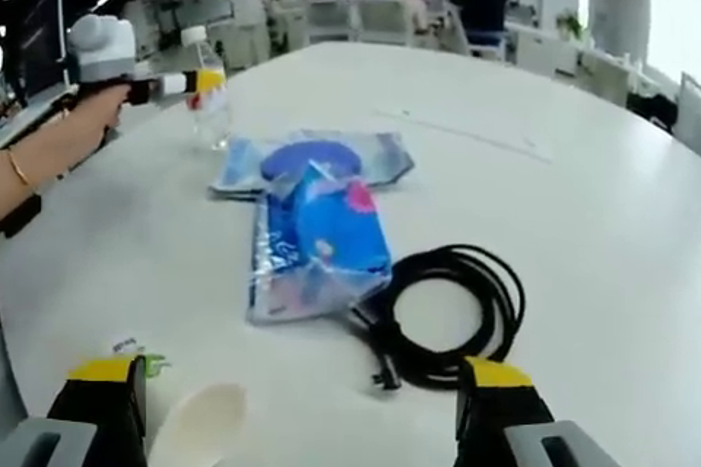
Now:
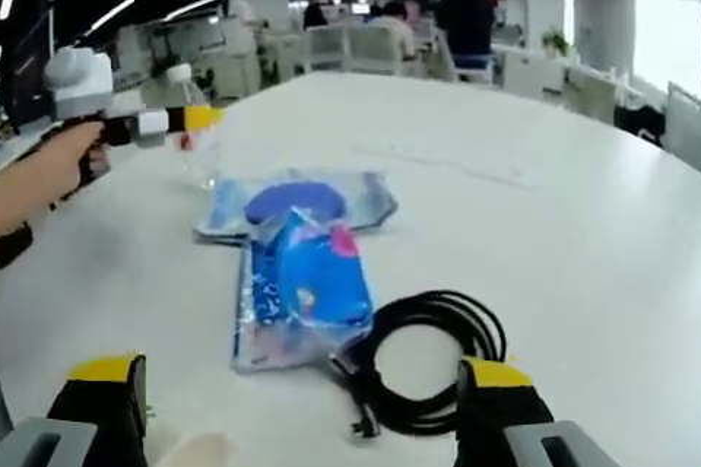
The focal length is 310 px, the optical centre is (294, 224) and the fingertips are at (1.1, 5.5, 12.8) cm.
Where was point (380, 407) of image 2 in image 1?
[400, 359]
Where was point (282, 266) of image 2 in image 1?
[299, 219]
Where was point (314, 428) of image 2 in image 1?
[332, 379]
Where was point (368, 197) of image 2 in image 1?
[385, 156]
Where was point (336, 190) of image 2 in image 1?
[352, 149]
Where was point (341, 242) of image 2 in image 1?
[358, 198]
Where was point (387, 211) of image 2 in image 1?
[403, 169]
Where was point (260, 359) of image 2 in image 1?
[278, 310]
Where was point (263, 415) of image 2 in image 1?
[280, 366]
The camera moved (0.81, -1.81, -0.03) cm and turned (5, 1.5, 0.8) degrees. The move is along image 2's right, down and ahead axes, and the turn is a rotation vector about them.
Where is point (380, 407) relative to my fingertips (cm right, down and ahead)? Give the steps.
In image 1: (400, 359)
Lens distortion: too large to triangulate
Depth ≈ 16.3 cm
Right of the camera ≈ 5.4 cm
Down from the camera ≈ 11.4 cm
From the fingertips = (right, down, depth) - fingertips = (5.4, 11.4, 16.3) - (1.1, 5.5, 12.8) = (4.3, 5.9, 3.5) cm
Would closing now pinch that exact spot? no
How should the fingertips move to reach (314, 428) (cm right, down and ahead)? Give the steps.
In image 1: (332, 379)
Lens distortion: too large to triangulate
Depth ≈ 16.5 cm
Right of the camera ≈ 1.3 cm
Down from the camera ≈ 12.9 cm
From the fingertips = (right, down, depth) - fingertips = (1.3, 12.9, 16.5) - (1.1, 5.5, 12.8) = (0.2, 7.4, 3.7) cm
Would closing now pinch that exact spot? no
